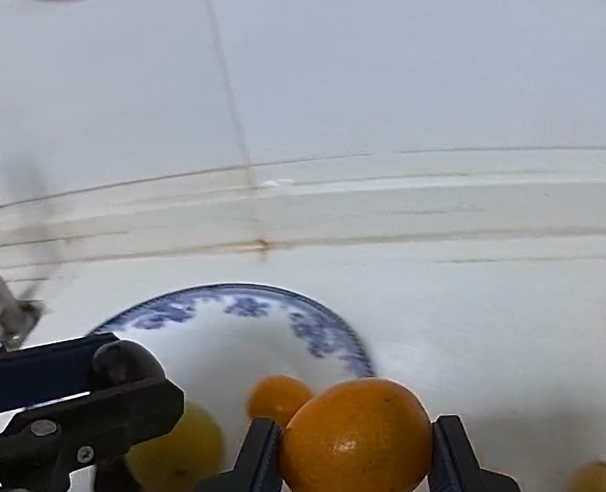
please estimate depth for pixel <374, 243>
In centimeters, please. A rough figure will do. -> 39 cm
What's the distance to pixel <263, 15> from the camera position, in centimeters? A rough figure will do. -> 32 cm
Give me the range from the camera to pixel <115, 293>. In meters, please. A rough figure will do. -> 0.41 m
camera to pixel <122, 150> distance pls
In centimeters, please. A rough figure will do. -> 40 cm
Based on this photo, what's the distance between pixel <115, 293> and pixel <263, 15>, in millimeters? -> 238 mm
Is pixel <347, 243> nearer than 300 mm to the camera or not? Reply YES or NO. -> NO
